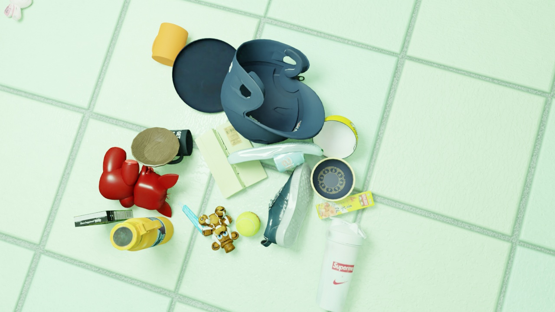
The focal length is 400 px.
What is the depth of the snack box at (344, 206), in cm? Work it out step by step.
Edges: (317, 212), (373, 197)
Physical span: about 15.1 cm
Span in the image = sqrt((373 - 317)^2 + (212 - 197)^2) = 58 px
Distance from the camera = focal length * physical span / span in the image = 400 * 15.1 / 58 = 104.1 cm
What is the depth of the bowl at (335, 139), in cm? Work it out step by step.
Edges: (313, 137), (358, 137)
Physical span: about 11.7 cm
Span in the image = 358 - 313 = 45 px
Distance from the camera = focal length * physical span / span in the image = 400 * 11.7 / 45 = 104.0 cm
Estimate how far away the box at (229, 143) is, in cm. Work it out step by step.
Edges: (210, 129), (242, 189)
Physical span: about 18.4 cm
Span in the image = sqrt((242 - 210)^2 + (189 - 129)^2) = 68 px
Distance from the camera = focal length * physical span / span in the image = 400 * 18.4 / 68 = 108.2 cm
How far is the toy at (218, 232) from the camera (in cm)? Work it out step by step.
Edges: (204, 214), (226, 252)
Physical span: about 11.6 cm
Span in the image = sqrt((226 - 204)^2 + (252 - 214)^2) = 44 px
Distance from the camera = focal length * physical span / span in the image = 400 * 11.6 / 44 = 105.5 cm
